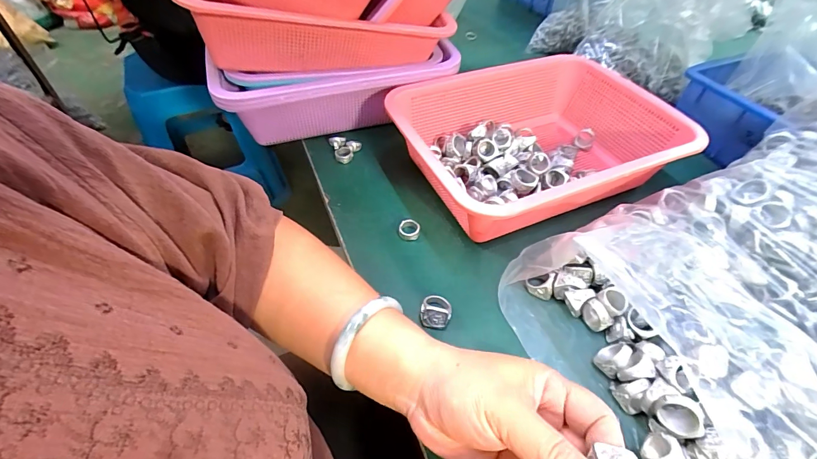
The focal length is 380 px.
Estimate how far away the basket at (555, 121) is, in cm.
44.7
